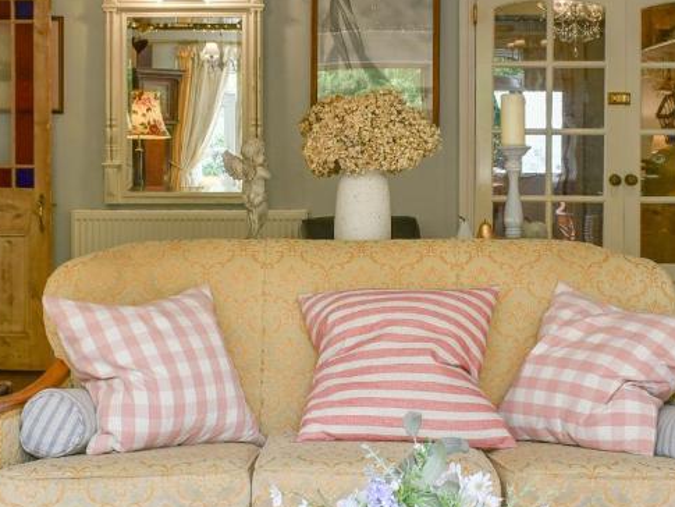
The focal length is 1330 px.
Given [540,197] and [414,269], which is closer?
[414,269]

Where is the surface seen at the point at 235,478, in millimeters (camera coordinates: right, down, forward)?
(-206, 458, 2715)

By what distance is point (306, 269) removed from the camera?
3389 millimetres

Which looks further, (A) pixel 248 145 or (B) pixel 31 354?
(B) pixel 31 354

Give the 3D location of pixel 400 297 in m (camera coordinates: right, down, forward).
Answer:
(0.15, 0.11, 3.20)

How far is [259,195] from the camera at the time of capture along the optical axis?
168 inches

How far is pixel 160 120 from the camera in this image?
721 centimetres

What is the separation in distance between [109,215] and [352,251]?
386cm

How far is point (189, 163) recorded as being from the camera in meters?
7.21

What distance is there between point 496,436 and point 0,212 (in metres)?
4.79

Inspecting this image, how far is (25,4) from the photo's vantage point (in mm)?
7171

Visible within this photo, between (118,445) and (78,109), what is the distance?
4.60m

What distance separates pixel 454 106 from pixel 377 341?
4181 millimetres

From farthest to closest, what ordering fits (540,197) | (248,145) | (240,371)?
(540,197) > (248,145) > (240,371)

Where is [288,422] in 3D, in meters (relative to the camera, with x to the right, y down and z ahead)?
(-0.12, 0.41, 3.25)

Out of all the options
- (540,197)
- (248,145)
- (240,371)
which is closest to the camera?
(240,371)

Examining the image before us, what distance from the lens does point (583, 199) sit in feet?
23.4

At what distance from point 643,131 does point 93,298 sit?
4445 mm

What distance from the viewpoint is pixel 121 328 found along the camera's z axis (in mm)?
3020

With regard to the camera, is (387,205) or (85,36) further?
(85,36)

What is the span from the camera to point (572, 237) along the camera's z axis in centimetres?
712

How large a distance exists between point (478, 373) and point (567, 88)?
13.8ft

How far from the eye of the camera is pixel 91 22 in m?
7.21
